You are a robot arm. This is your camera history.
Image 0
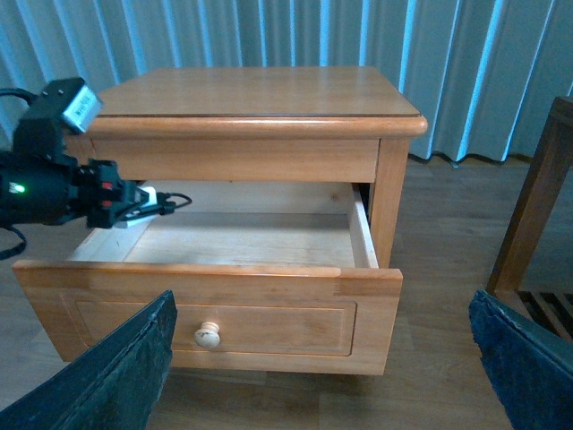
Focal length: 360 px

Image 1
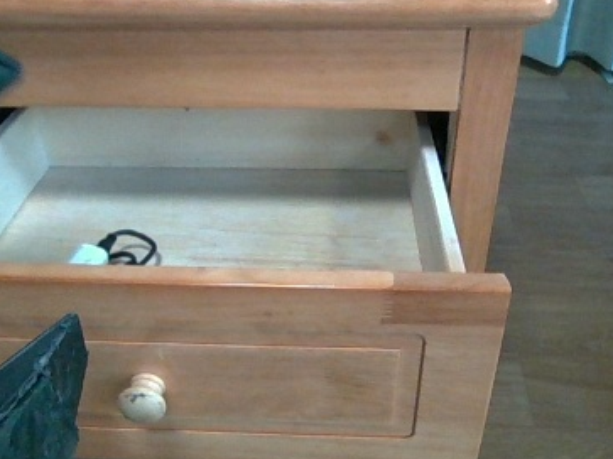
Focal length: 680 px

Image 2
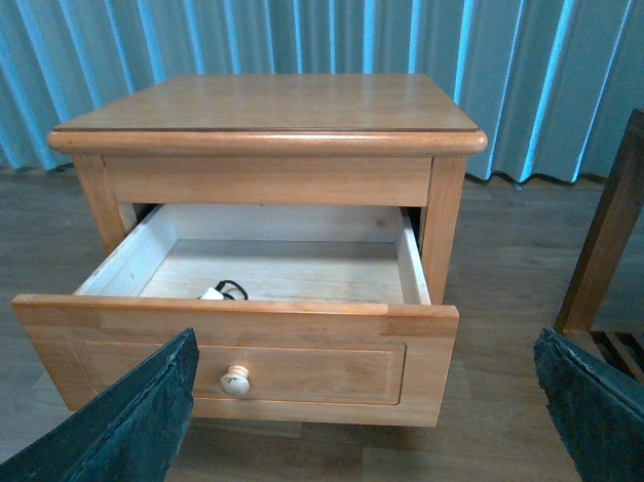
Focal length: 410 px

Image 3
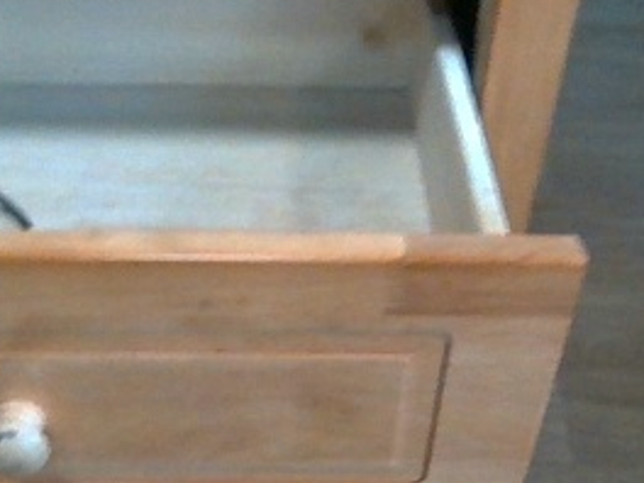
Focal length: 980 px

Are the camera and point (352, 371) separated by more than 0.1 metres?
Yes

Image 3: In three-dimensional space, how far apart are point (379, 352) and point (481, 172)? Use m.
0.108 metres or so.

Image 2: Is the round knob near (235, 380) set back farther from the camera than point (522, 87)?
No

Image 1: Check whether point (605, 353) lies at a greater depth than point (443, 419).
Yes

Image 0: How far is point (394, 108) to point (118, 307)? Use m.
Just about 0.390 metres.

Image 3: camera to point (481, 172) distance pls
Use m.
0.391 metres from the camera.

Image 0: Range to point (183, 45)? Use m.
1.369 metres, roughly.

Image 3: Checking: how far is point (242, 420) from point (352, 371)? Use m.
That's roughly 0.044 metres.

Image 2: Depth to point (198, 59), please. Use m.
1.397 metres, roughly.

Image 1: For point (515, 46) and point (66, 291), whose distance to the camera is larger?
Point (515, 46) is the more distant one.

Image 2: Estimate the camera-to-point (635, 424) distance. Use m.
Around 0.069 metres.

